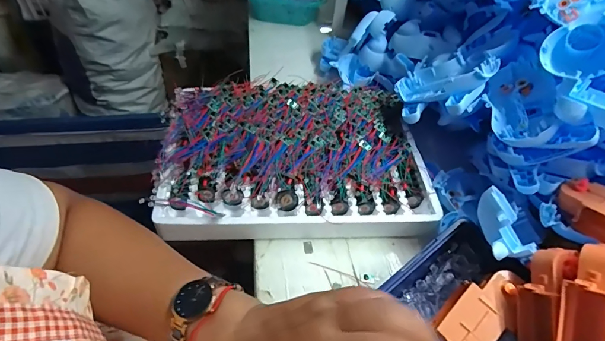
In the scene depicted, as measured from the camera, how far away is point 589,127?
14.12 inches

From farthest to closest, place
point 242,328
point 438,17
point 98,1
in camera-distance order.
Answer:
point 98,1
point 438,17
point 242,328

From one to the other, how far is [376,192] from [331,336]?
29.2cm

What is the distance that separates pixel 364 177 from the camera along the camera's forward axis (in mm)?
458

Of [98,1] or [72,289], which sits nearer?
[72,289]

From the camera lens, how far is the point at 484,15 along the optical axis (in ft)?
1.717

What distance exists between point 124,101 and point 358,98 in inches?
34.79

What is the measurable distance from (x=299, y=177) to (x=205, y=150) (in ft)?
0.409

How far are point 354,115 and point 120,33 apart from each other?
769 mm

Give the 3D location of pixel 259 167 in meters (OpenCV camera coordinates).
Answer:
(-0.055, -0.004, 0.448)

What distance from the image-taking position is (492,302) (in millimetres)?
338

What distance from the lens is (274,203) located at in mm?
433

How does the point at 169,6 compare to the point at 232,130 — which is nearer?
the point at 232,130

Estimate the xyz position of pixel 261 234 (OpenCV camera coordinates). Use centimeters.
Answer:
(-5.0, 7.6, 42.3)

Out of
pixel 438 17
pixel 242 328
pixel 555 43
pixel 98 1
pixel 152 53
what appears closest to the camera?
pixel 242 328

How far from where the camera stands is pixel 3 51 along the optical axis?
131.6 centimetres

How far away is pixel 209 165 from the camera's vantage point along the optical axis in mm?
449

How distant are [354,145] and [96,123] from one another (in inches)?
30.91

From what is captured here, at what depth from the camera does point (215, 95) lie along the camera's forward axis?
1.654 ft

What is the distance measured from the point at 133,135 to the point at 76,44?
281mm

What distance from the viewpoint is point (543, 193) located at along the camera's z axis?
0.396 meters

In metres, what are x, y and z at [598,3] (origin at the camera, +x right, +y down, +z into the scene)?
(0.311, -0.176, 0.383)

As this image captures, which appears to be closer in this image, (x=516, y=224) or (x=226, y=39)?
(x=516, y=224)
